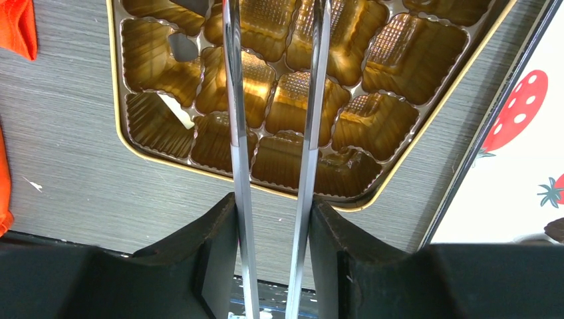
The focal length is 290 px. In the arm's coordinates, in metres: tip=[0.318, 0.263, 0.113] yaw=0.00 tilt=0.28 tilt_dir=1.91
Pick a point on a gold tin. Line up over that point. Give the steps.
Gold tin: pixel (408, 43)
Spot straight below the gripper: (286, 114)
Gap right in the image ≈ 0.077 m
Gap up in the image ≈ 0.059 m
Image right, in the arm's axes = (cos(yaw), sin(yaw)) = (cos(0.00), sin(0.00)) = (1.000, 0.000)
Image up, in the arm's axes = (-sin(yaw), cos(yaw)) = (0.000, 1.000)
Move = gap right × image right + gap up × image up = 0.077 × (1.000, 0.000) + 0.059 × (0.000, 1.000) = (0.077, 0.059) m
Target = tip + move = (0.318, 0.263) + (0.077, 0.059) = (0.395, 0.322) m
Length of the move = √(0.077² + 0.059²) = 0.097 m
Lined up already (within 0.02 m)? 0.097 ≥ 0.02, so no
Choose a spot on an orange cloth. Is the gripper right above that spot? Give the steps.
Orange cloth: pixel (18, 34)
Spot straight below the gripper: (286, 114)
Gap right in the image ≈ -0.190 m
Gap up in the image ≈ 0.060 m
Image right, in the arm's axes = (cos(yaw), sin(yaw)) = (cos(0.00), sin(0.00)) = (1.000, 0.000)
Image up, in the arm's axes = (-sin(yaw), cos(yaw)) = (0.000, 1.000)
Move = gap right × image right + gap up × image up = -0.190 × (1.000, 0.000) + 0.060 × (0.000, 1.000) = (-0.190, 0.060) m
Target = tip + move = (0.318, 0.263) + (-0.190, 0.060) = (0.128, 0.323) m
Length of the move = √((-0.190)² + 0.060²) = 0.199 m
Lined up (within 0.02 m)? 0.199 ≥ 0.02, so no
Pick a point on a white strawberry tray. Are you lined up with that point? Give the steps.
White strawberry tray: pixel (502, 204)
Spot straight below the gripper: (286, 114)
Gap right in the image ≈ 0.204 m
Gap up in the image ≈ -0.084 m
Image right, in the arm's axes = (cos(yaw), sin(yaw)) = (cos(0.00), sin(0.00)) = (1.000, 0.000)
Image up, in the arm's axes = (-sin(yaw), cos(yaw)) = (0.000, 1.000)
Move = gap right × image right + gap up × image up = 0.204 × (1.000, 0.000) + (-0.084) × (0.000, 1.000) = (0.204, -0.084) m
Target = tip + move = (0.318, 0.263) + (0.204, -0.084) = (0.522, 0.179) m
Length of the move = √(0.204² + (-0.084)²) = 0.221 m
Lined up (within 0.02 m)? 0.221 ≥ 0.02, so no
